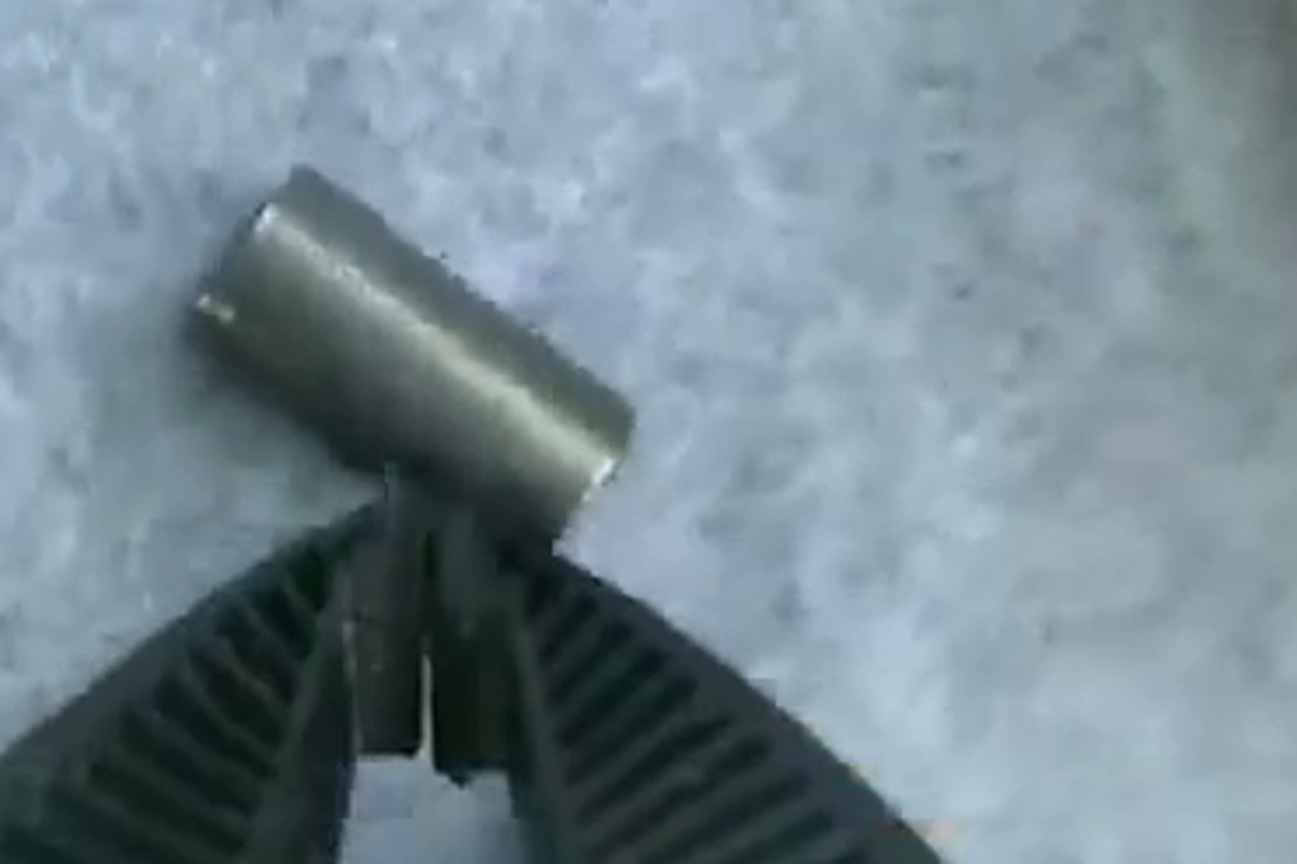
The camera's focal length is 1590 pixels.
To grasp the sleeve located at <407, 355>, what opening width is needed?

around 17 millimetres

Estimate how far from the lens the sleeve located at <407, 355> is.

around 124 millimetres

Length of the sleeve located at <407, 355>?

around 34 millimetres

